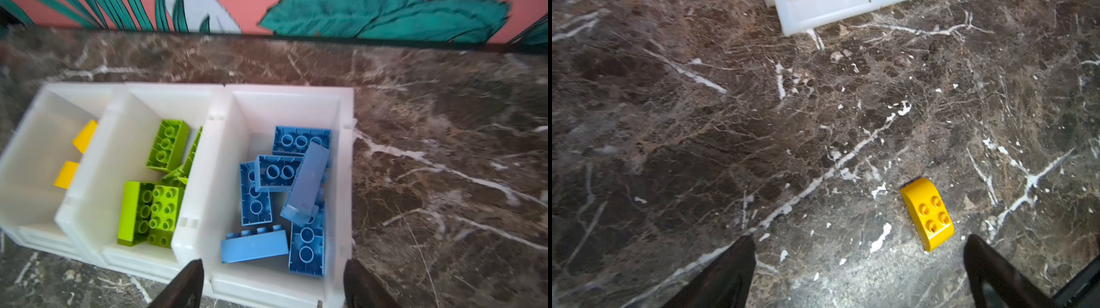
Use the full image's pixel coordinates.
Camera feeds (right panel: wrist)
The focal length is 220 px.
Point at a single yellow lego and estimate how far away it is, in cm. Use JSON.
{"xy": [927, 214], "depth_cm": 21.7}
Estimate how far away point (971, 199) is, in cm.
25.9
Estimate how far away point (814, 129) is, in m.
0.234
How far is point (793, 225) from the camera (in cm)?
20.7
